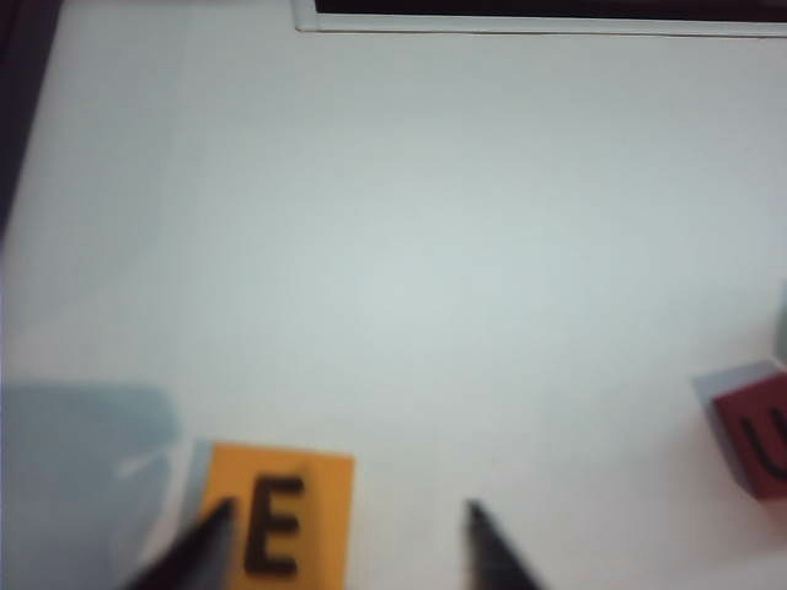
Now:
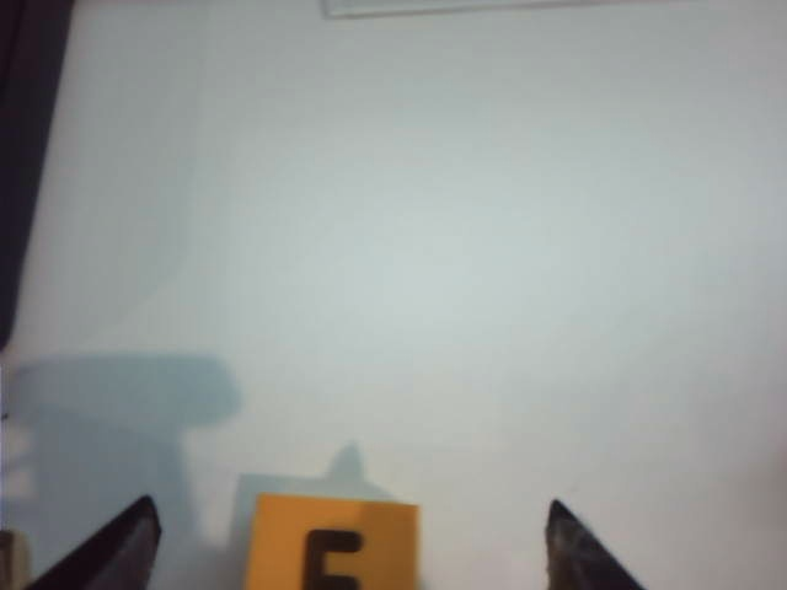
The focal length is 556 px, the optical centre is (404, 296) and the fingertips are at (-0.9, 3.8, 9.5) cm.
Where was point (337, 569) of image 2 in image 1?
[281, 510]
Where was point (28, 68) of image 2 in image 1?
[19, 62]
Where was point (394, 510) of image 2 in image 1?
[332, 463]
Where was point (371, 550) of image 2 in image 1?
[311, 495]
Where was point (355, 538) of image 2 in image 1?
[298, 485]
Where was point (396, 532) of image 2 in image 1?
[333, 481]
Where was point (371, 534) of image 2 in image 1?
[312, 481]
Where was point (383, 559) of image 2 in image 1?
[321, 504]
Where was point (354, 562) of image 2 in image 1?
[296, 505]
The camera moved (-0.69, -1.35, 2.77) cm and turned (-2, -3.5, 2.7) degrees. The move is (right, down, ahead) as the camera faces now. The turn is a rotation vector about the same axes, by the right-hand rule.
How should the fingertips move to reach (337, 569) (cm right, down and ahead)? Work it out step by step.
Match in image 1: (281, 510)
Lens distortion: small
With the camera's turn undone = (281, 510) rotated by (2, 3.5, -2.7) degrees = (327, 490)
Disparity in y = 490 - 569 = -79 px
Pixels from centre = 490 - 296 = 194 px
Depth = (focal length · move down - pixels from centre · move ahead) / disparity = (556 · (-1.35) - 194 · 2.77) / (-79) = (-750.6 - 537.38) / (-79) = -1287.98 / (-79) = 16.3 cm
Right of the camera = (x - centre x) · depth / focal length = (337 - 404) · 16.3 / 556 = -2.0 cm
Down from the camera = (y - centre y) · depth / focal length = (569 - 296) · 16.3 / 556 = 8.0 cm
From the fingertips = (right, down, depth) - fingertips = (-2.0, 8.0, 16.3) - (-0.9, 3.8, 9.5) = (-1.1, 4.2, 6.8) cm
If I closed now, would that point be between the fingertips? no
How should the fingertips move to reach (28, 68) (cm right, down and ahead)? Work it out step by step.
Match in image 1: (19, 62)
Lens distortion: small
With the camera's turn undone = (19, 62) rotated by (2, 3.5, -2.7) degrees = (52, 66)
Disparity in x = 52 - 28 = 24 px
Pixels from centre = 52 - 404 = -352 px
Depth = (focal length · move right - pixels from centre · move ahead) / disparity = (556 · (-0.69) - (-352) · 2.77) / 24 = (-383.64 - (-975.04)) / 24 = 591.4 / 24 = 24.6 cm
Right of the camera = (x - centre x) · depth / focal length = (28 - 404) · 24.6 / 556 = -16.6 cm
Down from the camera = (y - centre y) · depth / focal length = (68 - 296) · 24.6 / 556 = -10.1 cm
From the fingertips = (right, down, depth) - fingertips = (-16.6, -10.1, 24.6) - (-0.9, 3.8, 9.5) = (-15.7, -13.9, 15.1) cm
If I closed now, would that point be between the fingertips? no
